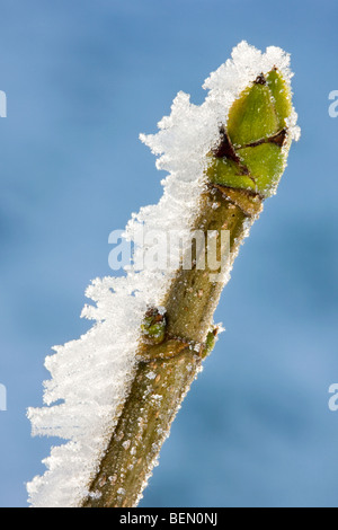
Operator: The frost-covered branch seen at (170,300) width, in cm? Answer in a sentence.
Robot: The physical width of the frost-covered branch seen at (170,300) comes out to 1.0 centimetres.
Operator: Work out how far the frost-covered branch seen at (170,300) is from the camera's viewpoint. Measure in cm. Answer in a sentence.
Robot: Seen from the camera, the frost-covered branch seen at (170,300) lies at a depth of 5.7 centimetres.
